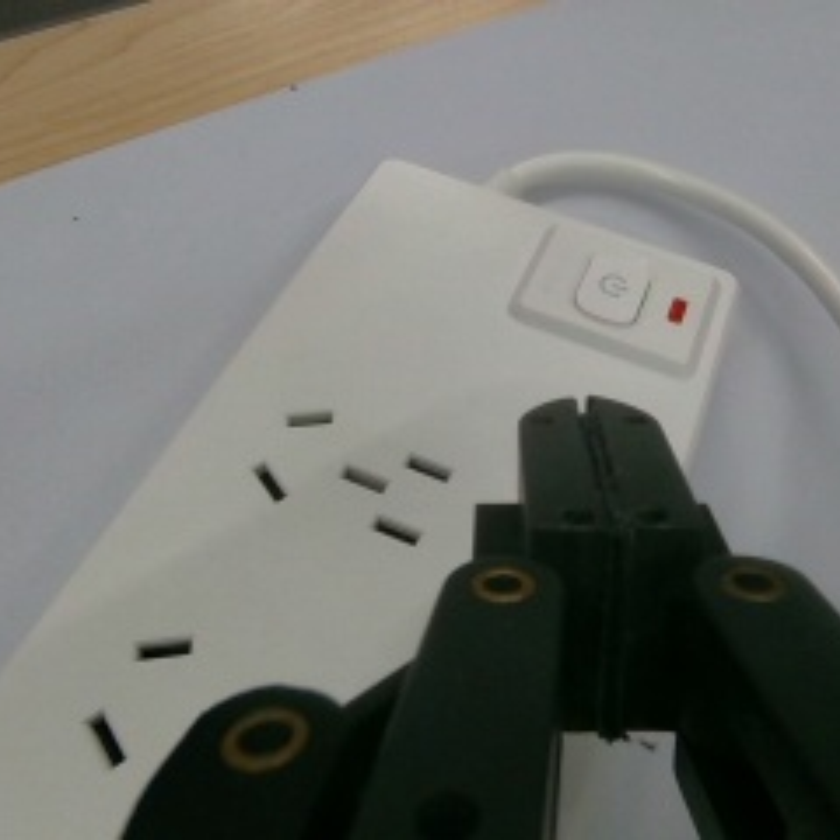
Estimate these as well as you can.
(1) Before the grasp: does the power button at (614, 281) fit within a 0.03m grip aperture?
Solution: Yes.
